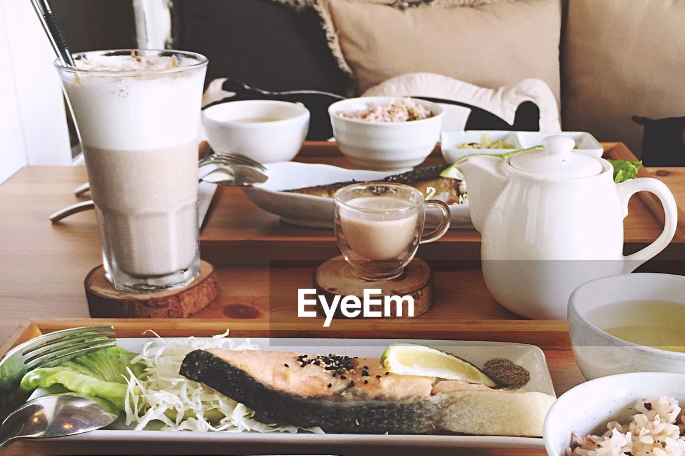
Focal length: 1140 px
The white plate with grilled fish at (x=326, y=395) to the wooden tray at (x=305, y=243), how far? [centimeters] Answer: Straight line: 25.8 centimetres.
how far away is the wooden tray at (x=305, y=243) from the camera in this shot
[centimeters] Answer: Depth: 89.0 centimetres.
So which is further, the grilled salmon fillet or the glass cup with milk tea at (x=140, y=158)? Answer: The glass cup with milk tea is the farther one.
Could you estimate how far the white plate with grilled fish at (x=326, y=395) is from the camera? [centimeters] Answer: It's 65.5 centimetres away.
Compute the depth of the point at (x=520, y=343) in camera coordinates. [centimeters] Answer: I'd estimate 73.4 centimetres.
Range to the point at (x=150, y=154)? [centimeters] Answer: That's 75.9 centimetres.
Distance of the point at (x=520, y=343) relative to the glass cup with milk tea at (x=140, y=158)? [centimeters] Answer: Estimated: 27.9 centimetres.
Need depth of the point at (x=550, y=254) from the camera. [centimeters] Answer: I'd say 76.0 centimetres.
